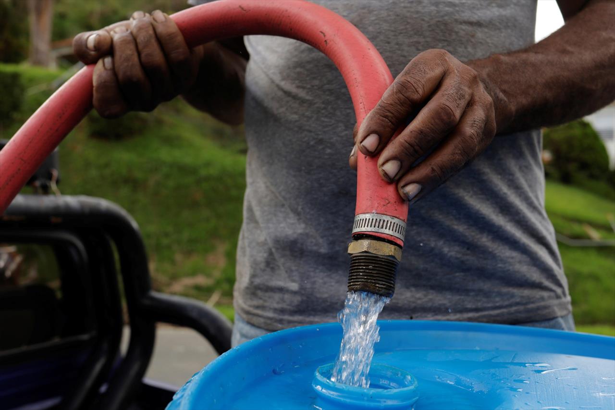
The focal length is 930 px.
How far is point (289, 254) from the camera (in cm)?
96.2
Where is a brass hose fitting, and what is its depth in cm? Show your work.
Pixel: (373, 266)
Endpoints: (369, 238), (377, 293)
Apparent span = sqrt((377 - 369)**2 + (293 - 238)**2) = 56 px
Real span ~ 4.0 cm
Depth = focal length * real span / apparent span = 930 * 4.0 / 56 = 66.4 cm
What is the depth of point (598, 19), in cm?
88.7
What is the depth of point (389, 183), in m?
0.677
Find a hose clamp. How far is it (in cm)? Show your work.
Pixel: (379, 225)
Endpoints: (354, 221), (405, 228)
Apparent span = sqrt((405 - 354)**2 + (228 - 221)**2) = 51 px
Real span ~ 3.7 cm
Depth = focal length * real span / apparent span = 930 * 3.7 / 51 = 67.5 cm
